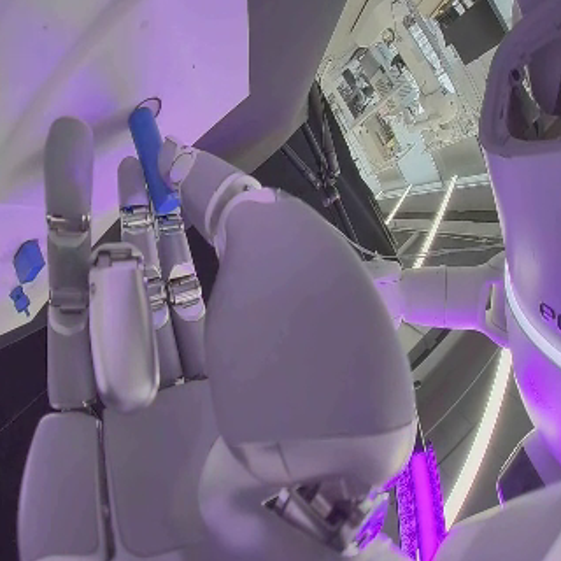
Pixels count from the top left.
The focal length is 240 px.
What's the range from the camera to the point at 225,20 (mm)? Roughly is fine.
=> 100
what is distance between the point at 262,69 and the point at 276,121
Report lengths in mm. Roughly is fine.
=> 202
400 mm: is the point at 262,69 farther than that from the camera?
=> no
